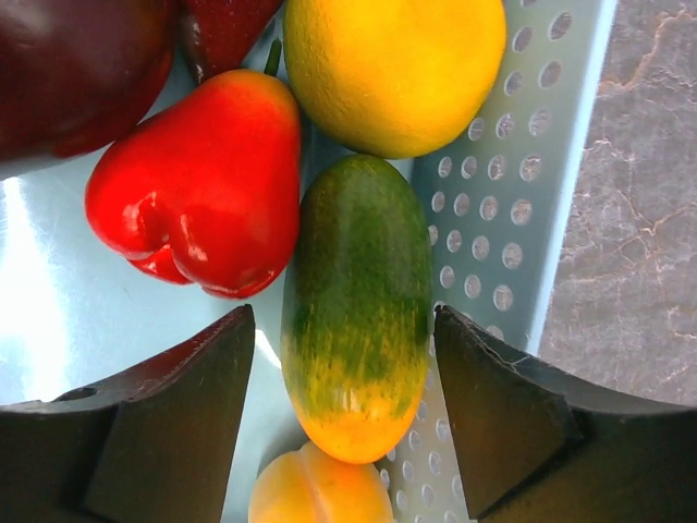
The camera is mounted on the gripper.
pixel of the light blue basket:
[501, 219]
yellow lemon position in the image:
[392, 64]
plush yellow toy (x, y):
not in view
small orange-yellow fruit pixel:
[316, 490]
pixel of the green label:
can't see any green label
